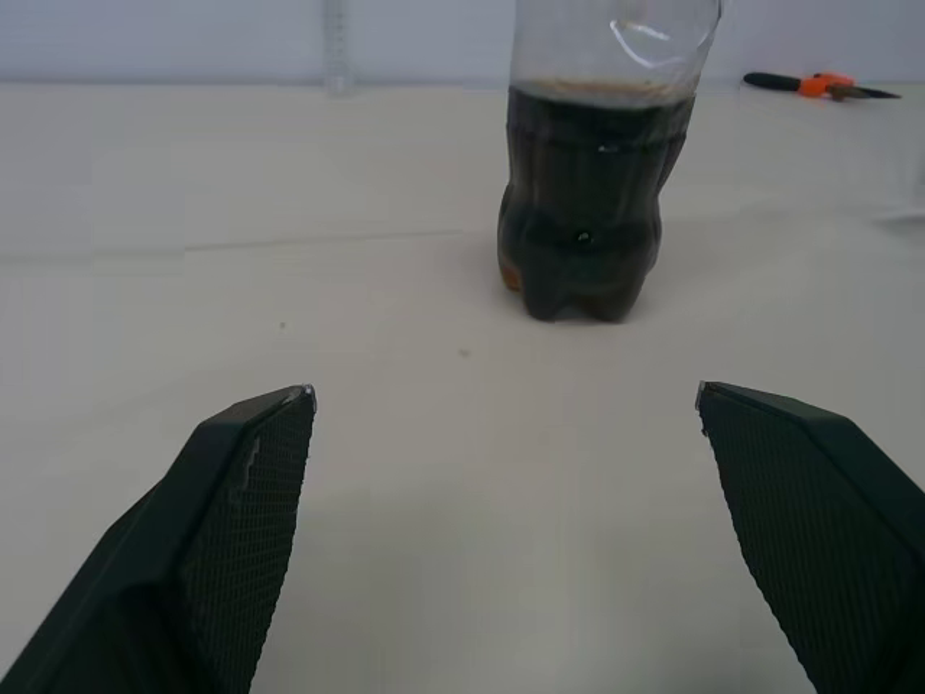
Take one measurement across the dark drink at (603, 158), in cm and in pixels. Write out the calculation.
Actual size ~ 5.8 cm
Edges: (509, 150), (673, 164)
Size in pixels = sqrt((673 - 509)**2 + (164 - 150)**2) = 165 px
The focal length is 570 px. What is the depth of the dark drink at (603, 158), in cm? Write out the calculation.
Depth = focal length * actual size / size in pixels = 570 * 5.8 / 165 = 20.0 cm
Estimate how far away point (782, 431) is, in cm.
7.8
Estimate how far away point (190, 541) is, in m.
0.058
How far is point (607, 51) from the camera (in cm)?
18.8
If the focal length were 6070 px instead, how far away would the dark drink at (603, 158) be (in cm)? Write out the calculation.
Depth = focal length * actual size / size in pixels = 6070 * 5.8 / 165 = 213.4 cm
